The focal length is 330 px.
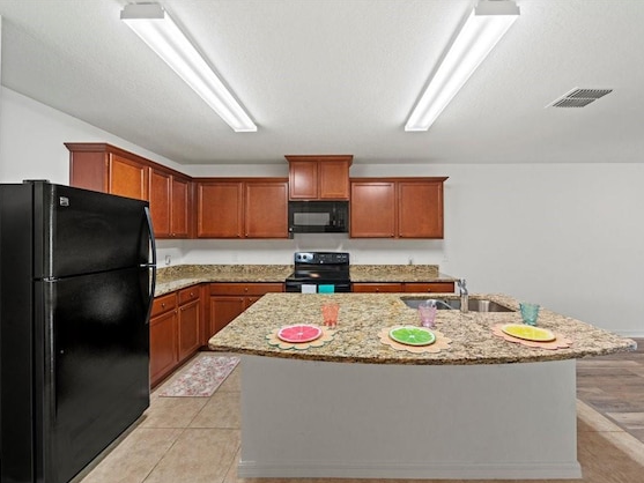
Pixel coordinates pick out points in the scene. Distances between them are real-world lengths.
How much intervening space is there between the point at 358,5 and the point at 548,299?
468 cm

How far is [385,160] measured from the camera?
4.41m

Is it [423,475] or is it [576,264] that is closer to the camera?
[423,475]

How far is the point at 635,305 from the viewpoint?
4426mm

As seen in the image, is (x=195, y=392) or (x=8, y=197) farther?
(x=195, y=392)

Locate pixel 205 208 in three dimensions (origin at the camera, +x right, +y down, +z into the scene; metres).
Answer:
(-1.53, -0.43, 4.46)

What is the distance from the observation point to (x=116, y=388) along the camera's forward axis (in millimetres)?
2253

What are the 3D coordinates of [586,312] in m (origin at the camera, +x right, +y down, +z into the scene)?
(3.76, 1.01, 4.48)

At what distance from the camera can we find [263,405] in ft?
6.28

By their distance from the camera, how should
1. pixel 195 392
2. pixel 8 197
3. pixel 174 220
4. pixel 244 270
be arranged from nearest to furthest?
pixel 8 197 → pixel 195 392 → pixel 174 220 → pixel 244 270

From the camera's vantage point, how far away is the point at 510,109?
265 centimetres

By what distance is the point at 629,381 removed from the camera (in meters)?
3.02

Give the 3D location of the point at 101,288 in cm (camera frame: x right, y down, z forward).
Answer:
(-137, 29, 214)

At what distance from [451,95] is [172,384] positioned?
344 centimetres

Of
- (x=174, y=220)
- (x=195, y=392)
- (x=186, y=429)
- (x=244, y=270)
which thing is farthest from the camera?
(x=244, y=270)

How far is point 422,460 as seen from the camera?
185cm

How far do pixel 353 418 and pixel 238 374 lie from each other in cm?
188

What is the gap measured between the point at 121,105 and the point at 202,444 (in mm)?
2631

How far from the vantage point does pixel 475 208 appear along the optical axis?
4554 millimetres

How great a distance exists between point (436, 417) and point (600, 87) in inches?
98.7

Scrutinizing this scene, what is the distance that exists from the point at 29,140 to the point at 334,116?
235 cm

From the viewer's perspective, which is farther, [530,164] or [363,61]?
[530,164]

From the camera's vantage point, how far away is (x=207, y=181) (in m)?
4.44
